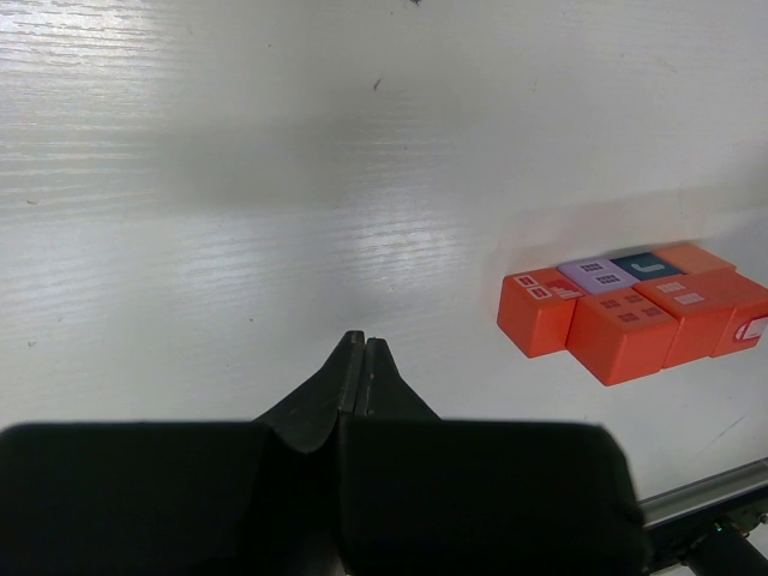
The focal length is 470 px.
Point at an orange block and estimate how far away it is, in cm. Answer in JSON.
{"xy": [537, 305], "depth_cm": 21.0}
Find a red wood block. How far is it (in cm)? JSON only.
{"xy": [702, 312], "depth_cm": 19.9}
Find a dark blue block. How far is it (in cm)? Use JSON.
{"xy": [646, 267], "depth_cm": 24.0}
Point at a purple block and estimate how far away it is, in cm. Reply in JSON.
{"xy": [595, 275], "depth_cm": 22.9}
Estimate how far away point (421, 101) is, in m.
0.173
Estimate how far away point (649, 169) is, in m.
0.227
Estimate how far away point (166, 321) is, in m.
0.183
